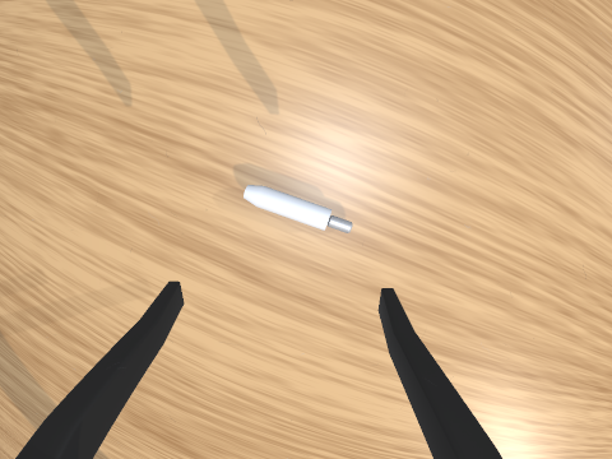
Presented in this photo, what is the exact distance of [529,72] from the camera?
0.450ft

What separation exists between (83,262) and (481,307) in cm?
22.7

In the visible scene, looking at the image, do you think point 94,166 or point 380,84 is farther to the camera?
point 94,166

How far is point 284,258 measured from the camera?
0.553ft

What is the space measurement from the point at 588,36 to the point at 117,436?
411 mm

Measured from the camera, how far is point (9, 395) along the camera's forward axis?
0.227 m

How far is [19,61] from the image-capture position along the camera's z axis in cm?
16.2

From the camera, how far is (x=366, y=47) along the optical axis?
0.475 feet

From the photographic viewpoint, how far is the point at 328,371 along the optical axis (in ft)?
0.587

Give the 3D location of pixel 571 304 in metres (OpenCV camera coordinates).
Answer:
(0.152, 0.043, 0.158)

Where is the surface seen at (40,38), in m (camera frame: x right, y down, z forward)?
(-0.174, -0.122, 0.158)

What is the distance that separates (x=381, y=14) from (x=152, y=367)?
0.233 meters

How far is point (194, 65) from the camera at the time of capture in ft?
0.506

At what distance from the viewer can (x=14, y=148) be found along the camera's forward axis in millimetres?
174

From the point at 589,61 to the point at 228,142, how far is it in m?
0.198
